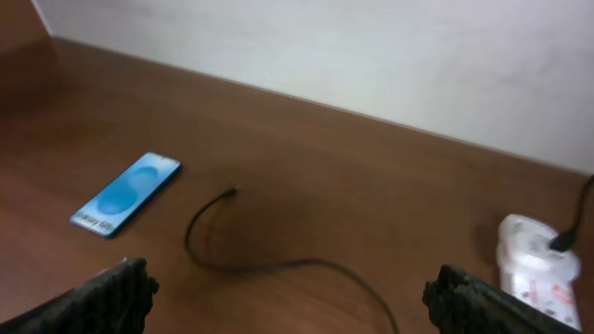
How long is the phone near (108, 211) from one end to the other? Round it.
about 16 centimetres
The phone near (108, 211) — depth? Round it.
about 43 centimetres
